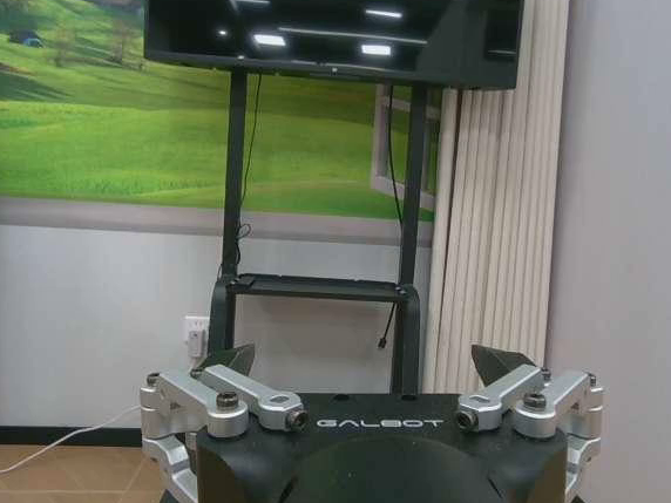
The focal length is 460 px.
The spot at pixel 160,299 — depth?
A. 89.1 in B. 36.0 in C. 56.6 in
C
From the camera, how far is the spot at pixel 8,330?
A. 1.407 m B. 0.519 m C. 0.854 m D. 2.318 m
A
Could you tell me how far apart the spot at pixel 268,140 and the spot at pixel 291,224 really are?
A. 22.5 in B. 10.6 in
B
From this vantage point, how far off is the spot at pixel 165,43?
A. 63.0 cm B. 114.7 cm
B
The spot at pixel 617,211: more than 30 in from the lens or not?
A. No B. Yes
B
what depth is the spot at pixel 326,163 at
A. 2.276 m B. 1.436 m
B
